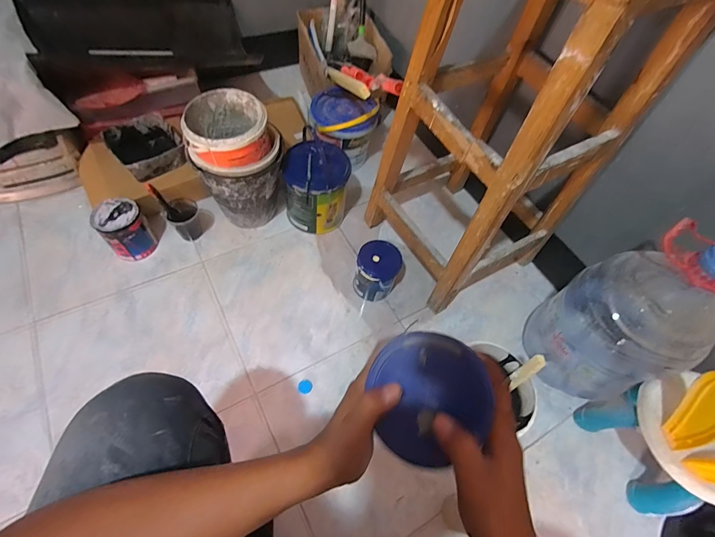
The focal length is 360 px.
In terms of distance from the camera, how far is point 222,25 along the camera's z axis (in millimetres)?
1155

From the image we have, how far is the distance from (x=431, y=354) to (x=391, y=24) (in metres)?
1.313

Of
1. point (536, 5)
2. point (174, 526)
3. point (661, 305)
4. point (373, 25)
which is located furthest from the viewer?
point (373, 25)

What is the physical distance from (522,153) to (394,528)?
2.390ft

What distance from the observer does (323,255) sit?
3.327 ft

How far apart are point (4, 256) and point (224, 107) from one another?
68.3 centimetres

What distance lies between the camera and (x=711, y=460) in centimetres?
60.1

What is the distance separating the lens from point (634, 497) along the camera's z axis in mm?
759

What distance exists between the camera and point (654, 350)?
0.646 metres

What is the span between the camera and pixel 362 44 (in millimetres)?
1199

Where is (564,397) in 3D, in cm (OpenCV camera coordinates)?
(50.4, 31.4, 87.2)

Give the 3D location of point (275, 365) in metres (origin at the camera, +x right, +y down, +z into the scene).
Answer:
(-0.194, 0.229, 0.852)

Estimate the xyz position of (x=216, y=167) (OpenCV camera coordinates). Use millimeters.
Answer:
(-317, -226, 807)

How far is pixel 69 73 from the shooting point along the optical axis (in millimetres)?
872

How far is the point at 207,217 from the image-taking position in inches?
39.31

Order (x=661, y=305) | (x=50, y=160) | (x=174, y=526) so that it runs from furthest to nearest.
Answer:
(x=50, y=160), (x=661, y=305), (x=174, y=526)

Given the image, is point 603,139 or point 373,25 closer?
point 603,139

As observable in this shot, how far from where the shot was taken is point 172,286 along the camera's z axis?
3.021 ft

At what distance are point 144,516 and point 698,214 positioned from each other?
0.961 metres

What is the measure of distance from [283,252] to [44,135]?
624 mm

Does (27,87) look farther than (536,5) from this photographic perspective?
Yes

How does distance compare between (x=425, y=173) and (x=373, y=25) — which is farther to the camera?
(x=373, y=25)

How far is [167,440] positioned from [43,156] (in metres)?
0.942
